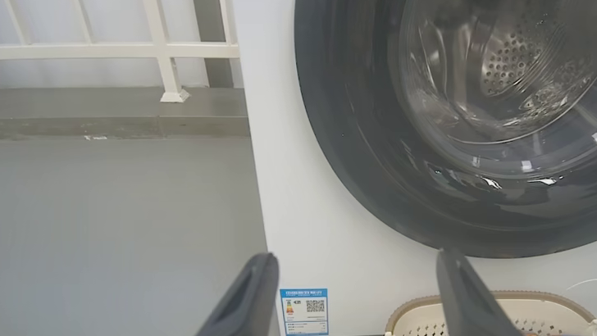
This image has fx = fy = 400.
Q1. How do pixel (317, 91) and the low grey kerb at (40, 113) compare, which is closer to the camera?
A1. Pixel (317, 91) sits closer.

